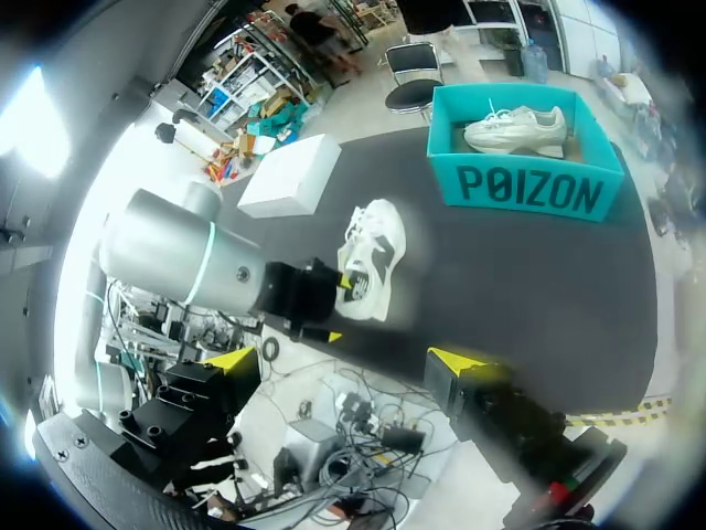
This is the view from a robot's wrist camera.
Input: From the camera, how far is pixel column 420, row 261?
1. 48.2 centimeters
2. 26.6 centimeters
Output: 1
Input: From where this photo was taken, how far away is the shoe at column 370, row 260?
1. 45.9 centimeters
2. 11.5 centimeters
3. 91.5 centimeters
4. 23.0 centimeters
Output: 1
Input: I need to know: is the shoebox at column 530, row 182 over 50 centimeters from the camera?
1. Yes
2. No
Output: 2
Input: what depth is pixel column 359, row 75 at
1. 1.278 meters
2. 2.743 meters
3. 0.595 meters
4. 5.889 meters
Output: 2
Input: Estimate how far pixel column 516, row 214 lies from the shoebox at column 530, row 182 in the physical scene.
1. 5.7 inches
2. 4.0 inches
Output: 2
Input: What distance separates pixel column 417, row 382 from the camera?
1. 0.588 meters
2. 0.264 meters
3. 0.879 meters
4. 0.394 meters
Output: 4
